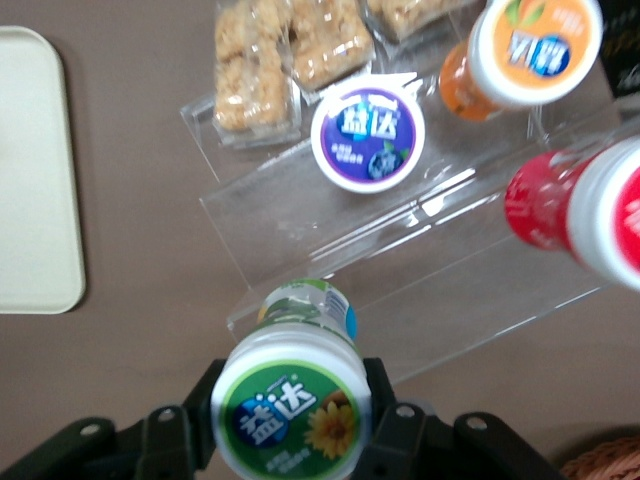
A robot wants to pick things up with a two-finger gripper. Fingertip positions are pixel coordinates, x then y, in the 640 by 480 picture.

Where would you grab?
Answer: [[301, 112], [427, 171]]

